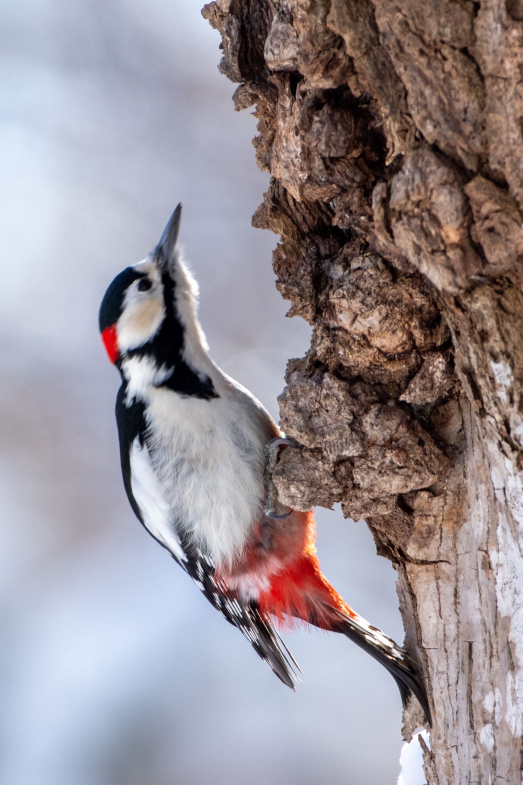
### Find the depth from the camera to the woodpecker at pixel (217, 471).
Roughly 367 mm.

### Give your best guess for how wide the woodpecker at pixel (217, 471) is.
Somewhere near 62 mm.

